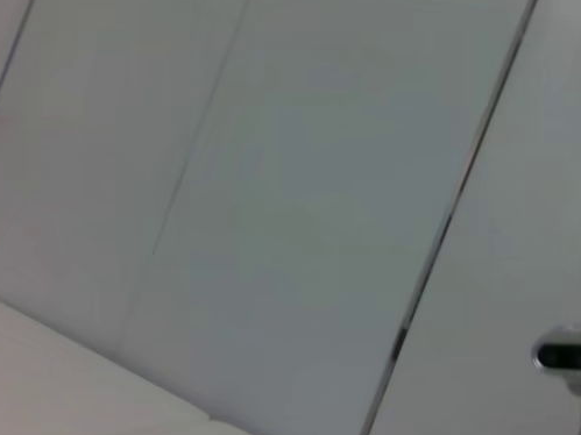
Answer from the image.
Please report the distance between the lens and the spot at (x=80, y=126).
110.7 centimetres or so.
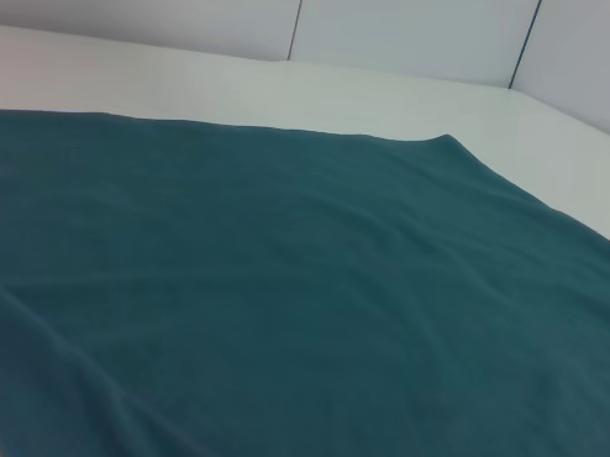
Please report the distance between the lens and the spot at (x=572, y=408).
36.9 centimetres or so.
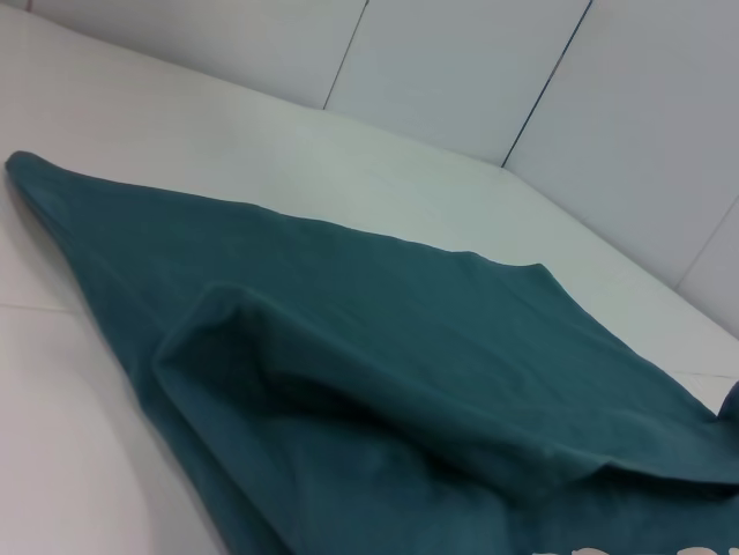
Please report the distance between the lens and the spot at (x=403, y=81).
104.8 centimetres or so.
